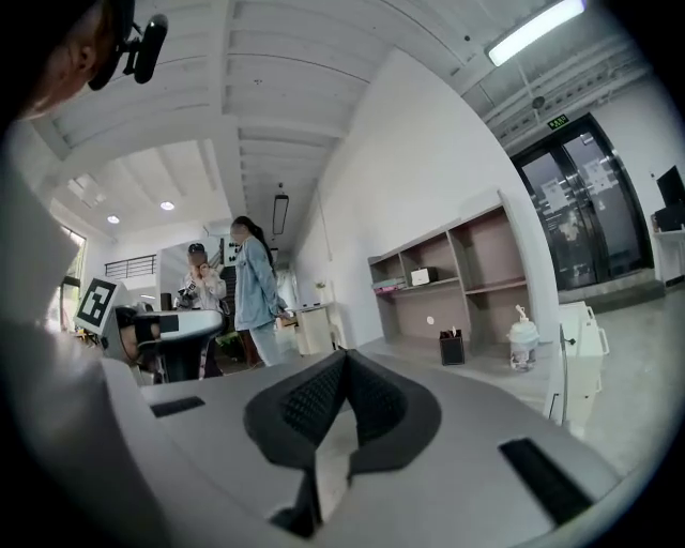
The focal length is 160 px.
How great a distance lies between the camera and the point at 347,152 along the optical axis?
4.915 feet

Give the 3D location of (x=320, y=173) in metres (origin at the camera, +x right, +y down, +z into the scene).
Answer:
(-0.368, -1.470, 2.213)

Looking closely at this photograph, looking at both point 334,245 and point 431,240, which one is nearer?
point 431,240

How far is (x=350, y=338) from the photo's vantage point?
1.876 meters

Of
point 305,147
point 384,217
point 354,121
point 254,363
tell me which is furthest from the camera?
point 254,363

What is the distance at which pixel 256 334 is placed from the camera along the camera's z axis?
1037mm

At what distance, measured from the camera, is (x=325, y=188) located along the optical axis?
2080 millimetres

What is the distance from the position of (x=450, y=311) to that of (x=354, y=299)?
40.60 inches

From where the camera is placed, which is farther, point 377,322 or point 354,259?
point 354,259

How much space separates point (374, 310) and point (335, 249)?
930 mm

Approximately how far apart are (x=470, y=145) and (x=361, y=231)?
1044 millimetres

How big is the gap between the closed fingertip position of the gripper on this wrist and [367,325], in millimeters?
1499

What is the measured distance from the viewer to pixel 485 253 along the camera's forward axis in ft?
1.874

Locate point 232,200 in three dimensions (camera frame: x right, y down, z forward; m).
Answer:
(-1.675, -1.055, 2.022)

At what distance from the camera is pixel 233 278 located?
470.3 centimetres

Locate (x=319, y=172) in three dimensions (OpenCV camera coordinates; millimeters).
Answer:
(-383, -1479, 2196)

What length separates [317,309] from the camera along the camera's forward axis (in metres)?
1.825

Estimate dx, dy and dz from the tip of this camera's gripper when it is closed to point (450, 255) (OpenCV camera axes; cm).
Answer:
(54.0, -13.4, 63.0)

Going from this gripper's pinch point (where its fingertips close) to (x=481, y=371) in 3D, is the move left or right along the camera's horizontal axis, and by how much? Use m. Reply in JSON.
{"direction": "right", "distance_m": 0.483}

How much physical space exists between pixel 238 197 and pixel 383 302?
8.172 feet

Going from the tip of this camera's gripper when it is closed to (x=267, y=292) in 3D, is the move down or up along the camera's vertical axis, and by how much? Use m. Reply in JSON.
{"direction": "down", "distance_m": 0.094}

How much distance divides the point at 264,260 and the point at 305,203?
2197mm

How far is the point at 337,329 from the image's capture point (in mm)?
2196

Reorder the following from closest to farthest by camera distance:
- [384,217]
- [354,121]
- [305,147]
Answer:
[384,217] → [354,121] → [305,147]

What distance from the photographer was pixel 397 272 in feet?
3.564

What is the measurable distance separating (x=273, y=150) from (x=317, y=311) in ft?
6.720

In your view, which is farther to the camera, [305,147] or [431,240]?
[305,147]
